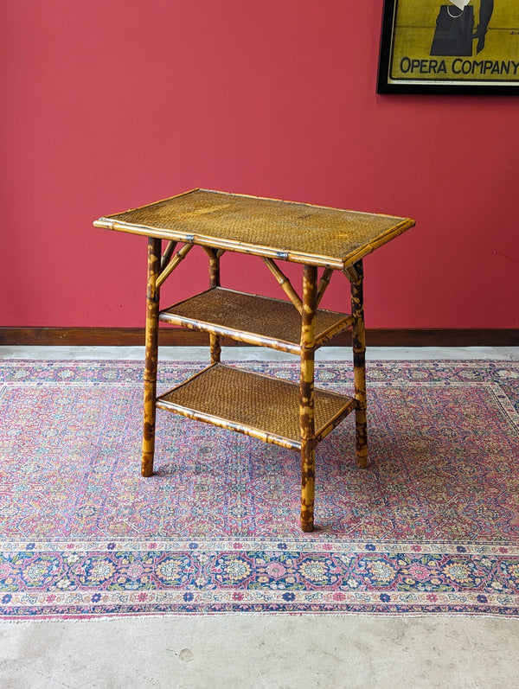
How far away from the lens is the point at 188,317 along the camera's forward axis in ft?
7.80

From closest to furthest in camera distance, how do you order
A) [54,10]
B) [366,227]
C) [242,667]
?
1. [242,667]
2. [366,227]
3. [54,10]

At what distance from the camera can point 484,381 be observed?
11.0ft

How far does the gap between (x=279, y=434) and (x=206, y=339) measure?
1.41 meters

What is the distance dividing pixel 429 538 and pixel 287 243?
3.42 feet

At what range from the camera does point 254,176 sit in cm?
341

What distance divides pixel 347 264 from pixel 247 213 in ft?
1.99

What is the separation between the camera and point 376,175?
134 inches

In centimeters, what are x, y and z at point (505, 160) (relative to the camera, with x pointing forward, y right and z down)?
(341, 115, -86)

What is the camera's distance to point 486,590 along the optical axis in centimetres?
211

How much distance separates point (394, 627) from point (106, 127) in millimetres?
2456

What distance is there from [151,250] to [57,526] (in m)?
0.94

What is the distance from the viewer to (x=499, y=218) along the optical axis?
3.49 metres

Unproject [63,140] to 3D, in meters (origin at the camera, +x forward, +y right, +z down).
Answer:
(3.34, -0.90, -0.94)

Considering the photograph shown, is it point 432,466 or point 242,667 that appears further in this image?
point 432,466

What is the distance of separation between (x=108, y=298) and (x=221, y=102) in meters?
1.08

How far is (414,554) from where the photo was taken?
224 cm

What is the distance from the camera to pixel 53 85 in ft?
10.7

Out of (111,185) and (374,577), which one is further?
(111,185)

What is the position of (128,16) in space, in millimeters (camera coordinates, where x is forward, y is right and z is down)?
(3158, -570, -1426)

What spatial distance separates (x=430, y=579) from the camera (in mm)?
2145

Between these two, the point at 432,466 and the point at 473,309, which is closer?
the point at 432,466

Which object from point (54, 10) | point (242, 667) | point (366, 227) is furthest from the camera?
point (54, 10)
